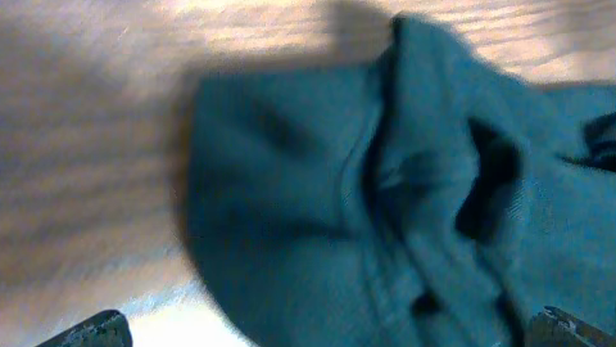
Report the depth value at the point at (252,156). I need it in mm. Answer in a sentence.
The estimated depth of the point at (252,156) from the camera is 147 mm.
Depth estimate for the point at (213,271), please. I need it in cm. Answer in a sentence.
In camera coordinates, the point at (213,271) has a depth of 14.1 cm.
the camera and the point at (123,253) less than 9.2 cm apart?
No
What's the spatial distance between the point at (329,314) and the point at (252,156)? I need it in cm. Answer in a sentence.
The actual distance between the point at (329,314) and the point at (252,156) is close to 6.0 cm.
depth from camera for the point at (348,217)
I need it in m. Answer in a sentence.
Along the camera's viewing axis, the point at (348,217) is 0.156 m out.
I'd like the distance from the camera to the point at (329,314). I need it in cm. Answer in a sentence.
The point at (329,314) appears at a camera distance of 14.1 cm.
